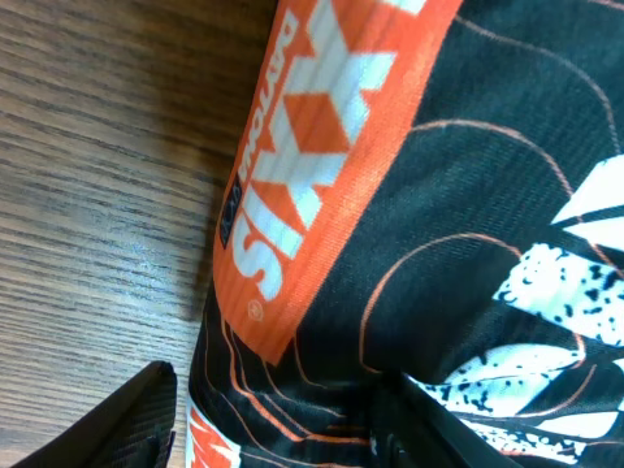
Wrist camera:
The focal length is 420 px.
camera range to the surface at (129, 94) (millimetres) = 75
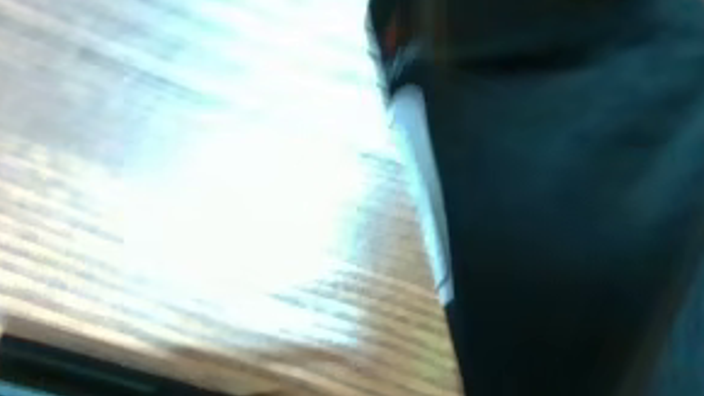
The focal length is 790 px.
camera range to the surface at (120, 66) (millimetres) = 213
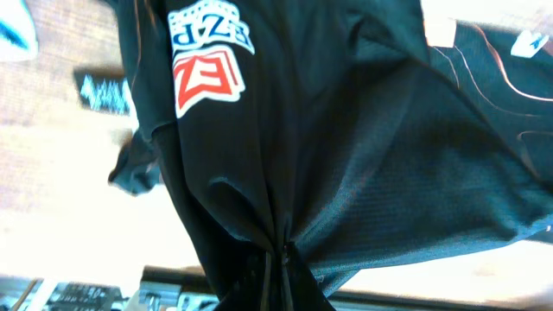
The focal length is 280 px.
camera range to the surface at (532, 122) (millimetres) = 231
